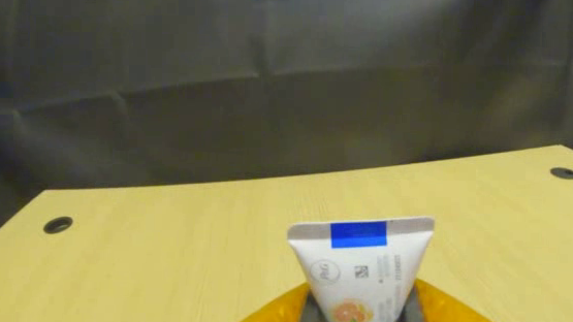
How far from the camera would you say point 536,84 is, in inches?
~20.5 in
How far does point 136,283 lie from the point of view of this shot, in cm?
~31.0 cm
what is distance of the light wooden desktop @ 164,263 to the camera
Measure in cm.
~34.4 cm
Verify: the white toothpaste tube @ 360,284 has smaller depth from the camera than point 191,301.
yes
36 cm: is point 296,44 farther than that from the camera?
yes
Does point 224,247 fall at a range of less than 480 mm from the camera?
yes
